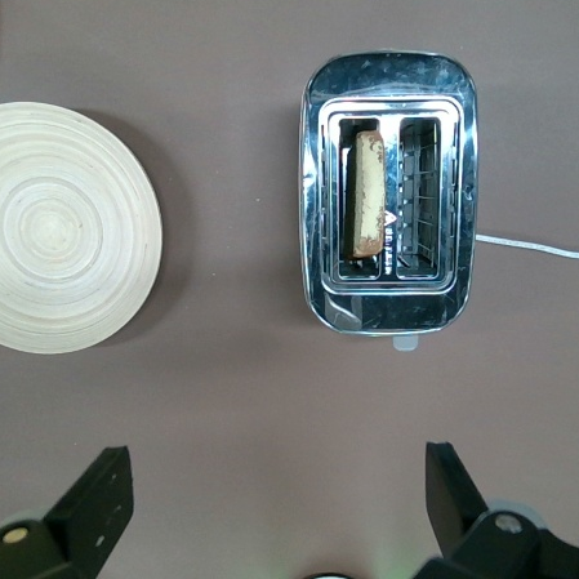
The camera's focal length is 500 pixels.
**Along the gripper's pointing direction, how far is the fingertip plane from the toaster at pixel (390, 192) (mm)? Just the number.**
282

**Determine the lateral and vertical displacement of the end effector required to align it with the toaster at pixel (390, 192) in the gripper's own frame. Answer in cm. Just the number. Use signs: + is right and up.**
8.1, 9.6

